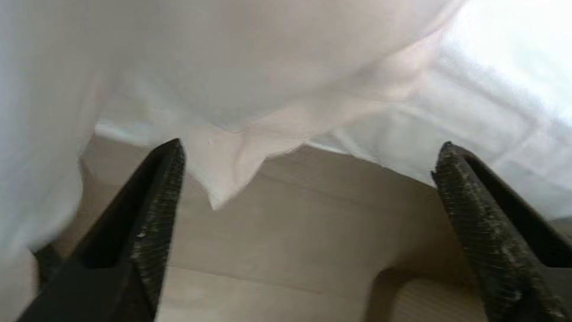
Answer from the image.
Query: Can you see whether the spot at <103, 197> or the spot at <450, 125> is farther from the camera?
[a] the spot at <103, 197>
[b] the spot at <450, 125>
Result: a
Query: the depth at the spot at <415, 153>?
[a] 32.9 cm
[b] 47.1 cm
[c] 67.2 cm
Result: a
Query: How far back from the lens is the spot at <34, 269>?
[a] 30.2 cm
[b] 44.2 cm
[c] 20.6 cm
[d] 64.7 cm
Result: b
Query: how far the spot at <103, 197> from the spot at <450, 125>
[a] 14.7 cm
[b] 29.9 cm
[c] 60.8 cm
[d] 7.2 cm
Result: c
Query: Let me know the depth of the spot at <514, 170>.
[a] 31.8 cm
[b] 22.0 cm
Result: a
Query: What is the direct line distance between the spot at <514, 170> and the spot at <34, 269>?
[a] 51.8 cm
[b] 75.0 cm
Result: a
